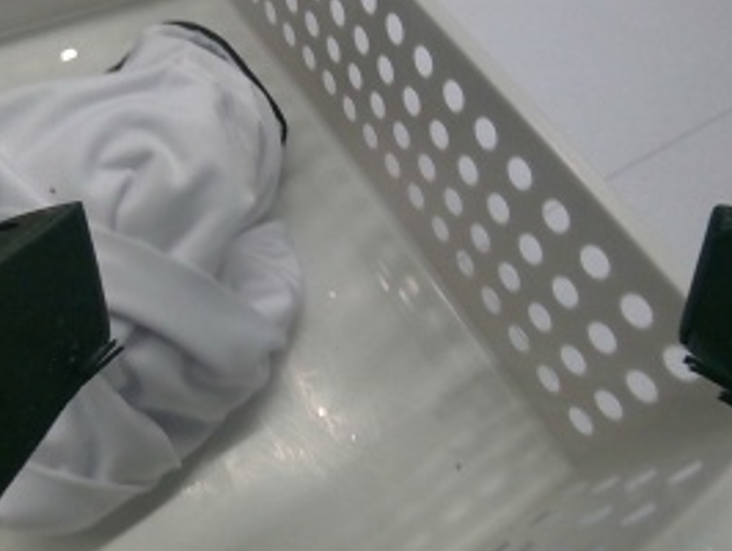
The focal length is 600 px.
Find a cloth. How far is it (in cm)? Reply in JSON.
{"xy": [166, 213], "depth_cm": 14.8}
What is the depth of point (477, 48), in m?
0.16
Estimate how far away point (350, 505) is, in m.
0.18
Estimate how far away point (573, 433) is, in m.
0.18
